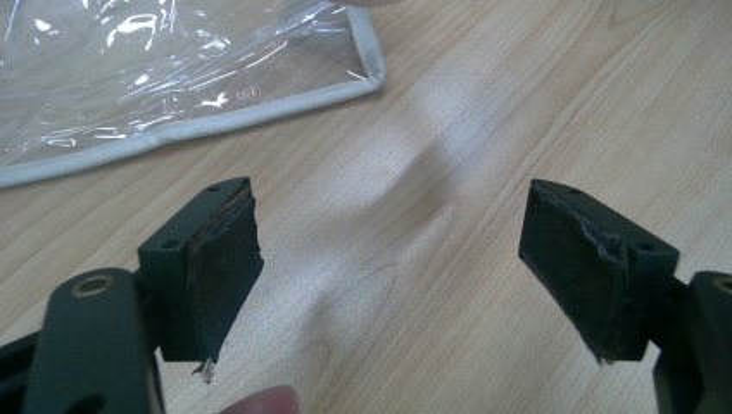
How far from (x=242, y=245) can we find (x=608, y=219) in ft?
0.279

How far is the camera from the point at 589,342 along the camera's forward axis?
8.0 cm

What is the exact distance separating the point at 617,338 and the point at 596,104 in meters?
0.141

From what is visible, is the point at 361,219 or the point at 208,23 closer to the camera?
the point at 361,219

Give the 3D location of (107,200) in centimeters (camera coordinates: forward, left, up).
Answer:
(16.5, 11.4, 0.2)

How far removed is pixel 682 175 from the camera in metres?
0.159

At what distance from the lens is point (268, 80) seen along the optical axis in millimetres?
186

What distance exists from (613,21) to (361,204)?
172mm

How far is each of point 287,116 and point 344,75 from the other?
3.5 centimetres

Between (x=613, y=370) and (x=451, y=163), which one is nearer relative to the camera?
(x=613, y=370)

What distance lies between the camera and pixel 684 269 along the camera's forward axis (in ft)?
0.467

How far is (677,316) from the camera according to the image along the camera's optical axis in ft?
0.219

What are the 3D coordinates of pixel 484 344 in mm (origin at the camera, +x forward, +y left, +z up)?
(134, -43, -50)

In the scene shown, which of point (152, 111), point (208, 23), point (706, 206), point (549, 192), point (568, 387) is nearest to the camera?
point (549, 192)

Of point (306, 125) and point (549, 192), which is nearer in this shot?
point (549, 192)

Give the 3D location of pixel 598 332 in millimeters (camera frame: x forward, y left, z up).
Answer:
(77, -48, -26)

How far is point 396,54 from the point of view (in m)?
0.194

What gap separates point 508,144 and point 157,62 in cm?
18.0

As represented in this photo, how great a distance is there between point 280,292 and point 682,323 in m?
0.119

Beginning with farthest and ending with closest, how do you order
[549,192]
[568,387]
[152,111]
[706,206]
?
[152,111], [706,206], [568,387], [549,192]

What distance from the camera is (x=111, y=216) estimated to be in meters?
0.161

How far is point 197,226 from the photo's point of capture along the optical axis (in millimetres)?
77

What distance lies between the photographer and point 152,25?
203 mm
